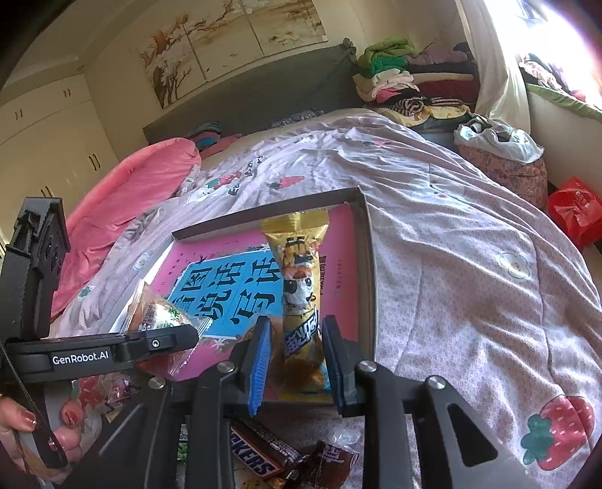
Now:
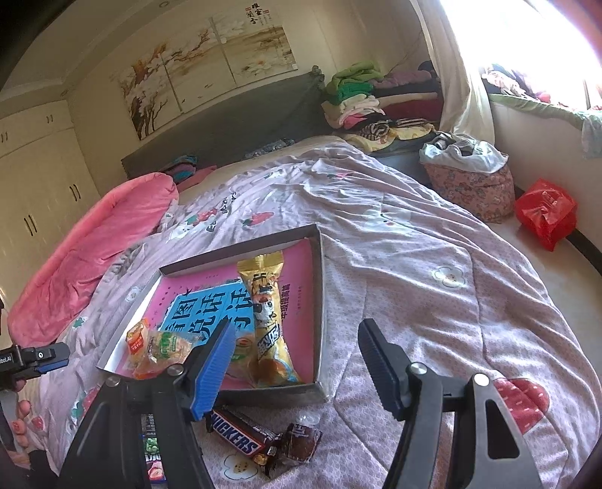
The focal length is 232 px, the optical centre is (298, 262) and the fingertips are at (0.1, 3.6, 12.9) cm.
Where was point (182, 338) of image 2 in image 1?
[189, 314]
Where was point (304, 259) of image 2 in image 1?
[345, 227]
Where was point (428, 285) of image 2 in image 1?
[493, 272]
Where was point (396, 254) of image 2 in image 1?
[455, 230]
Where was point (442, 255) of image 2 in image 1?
[505, 238]
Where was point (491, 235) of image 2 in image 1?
[550, 224]
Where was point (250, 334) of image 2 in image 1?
[275, 319]
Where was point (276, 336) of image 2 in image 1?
[314, 328]
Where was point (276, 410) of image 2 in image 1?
[301, 420]
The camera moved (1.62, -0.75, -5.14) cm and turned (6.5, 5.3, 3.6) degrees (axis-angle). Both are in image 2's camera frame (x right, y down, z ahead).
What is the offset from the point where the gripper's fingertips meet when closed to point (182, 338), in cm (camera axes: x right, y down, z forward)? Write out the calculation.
Match in image 1: (189, 314)
Lens distortion: too large to triangulate
Estimated depth ≈ 20.7 cm
Right of the camera ≈ -11.8 cm
Down from the camera ≈ 7.7 cm
From the fingertips = (right, down, depth) - fingertips = (-11.8, 7.7, 20.7) - (0.1, 3.6, 12.9) = (-11.9, 4.1, 7.8) cm
If I closed now, would that point be between the fingertips? no
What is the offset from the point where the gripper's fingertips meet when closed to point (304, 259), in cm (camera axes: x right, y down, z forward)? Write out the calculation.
Match in image 1: (345, 227)
Lens distortion: small
With the camera's turn undone = (345, 227) rotated by (-6.5, -5.3, -3.6) degrees = (321, 252)
Shift in x = 321 - 304 = 17 px
Pixels from centre = 321 - 298 = 23 px
Depth = (focal length × move right - pixels from centre × move ahead) / shift = (232 × 1.62 - 23 × (-5.14)) / 17 = (375.84 - (-118.22)) / 17 = 494.06 / 17 = 29.1 cm
Right of the camera = (x - centre x) × depth / focal length = (304 - 298) × 29.1 / 232 = 0.8 cm
Down from the camera = (y - centre y) × depth / focal length = (259 - 262) × 29.1 / 232 = -0.4 cm
From the fingertips = (right, down, depth) - fingertips = (0.8, -0.4, 29.1) - (0.1, 3.6, 12.9) = (0.7, -4.0, 16.2) cm
If I closed now, would that point be between the fingertips? no
